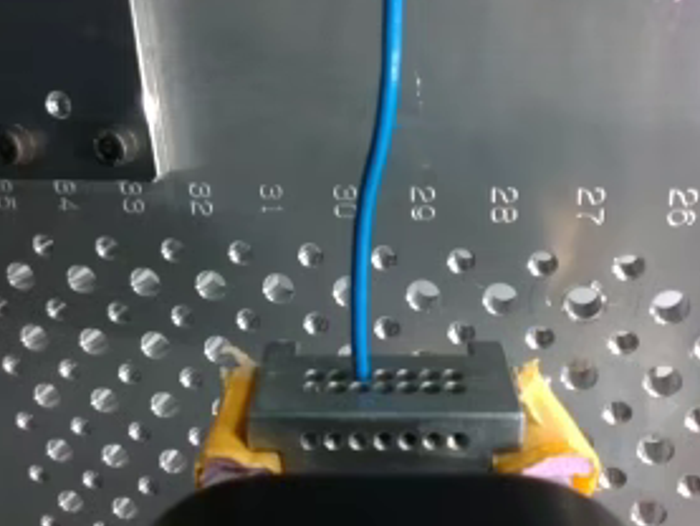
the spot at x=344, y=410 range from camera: 109 millimetres
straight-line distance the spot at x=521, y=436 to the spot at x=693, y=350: 96 millimetres
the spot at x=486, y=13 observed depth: 171 millimetres
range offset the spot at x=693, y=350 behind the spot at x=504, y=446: 76 millimetres
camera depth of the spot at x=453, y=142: 182 millimetres
